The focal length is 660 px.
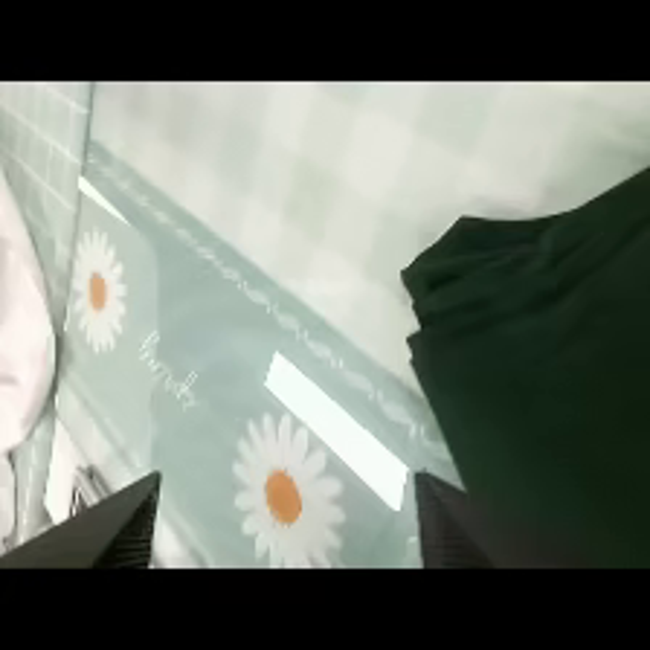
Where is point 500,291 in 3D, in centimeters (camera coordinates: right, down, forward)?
(8.4, -2.7, 25.6)

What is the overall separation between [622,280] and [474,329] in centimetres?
5.7

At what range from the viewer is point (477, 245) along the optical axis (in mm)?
261

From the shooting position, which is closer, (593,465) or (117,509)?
(117,509)

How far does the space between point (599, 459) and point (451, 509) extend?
0.348 feet

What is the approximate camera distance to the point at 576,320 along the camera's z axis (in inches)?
9.51

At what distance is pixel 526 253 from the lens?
9.77 inches

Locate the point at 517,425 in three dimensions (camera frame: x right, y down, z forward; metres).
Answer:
(0.092, 0.025, 0.259)

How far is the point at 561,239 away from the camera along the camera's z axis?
240 millimetres

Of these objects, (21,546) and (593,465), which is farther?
(593,465)

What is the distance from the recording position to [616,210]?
8.94 inches

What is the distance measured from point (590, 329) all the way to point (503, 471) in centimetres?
6.6

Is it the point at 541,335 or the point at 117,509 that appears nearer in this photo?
the point at 117,509

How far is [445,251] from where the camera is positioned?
0.268 meters

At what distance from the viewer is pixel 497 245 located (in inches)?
10.07

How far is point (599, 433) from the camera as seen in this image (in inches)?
9.48

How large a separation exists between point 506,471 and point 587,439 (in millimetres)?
35

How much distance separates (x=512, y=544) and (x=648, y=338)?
12.1cm

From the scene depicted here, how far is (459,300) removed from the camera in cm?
26.6

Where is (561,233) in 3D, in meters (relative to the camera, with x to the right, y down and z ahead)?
(0.100, -0.046, 0.239)

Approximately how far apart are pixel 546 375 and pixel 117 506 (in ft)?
0.547
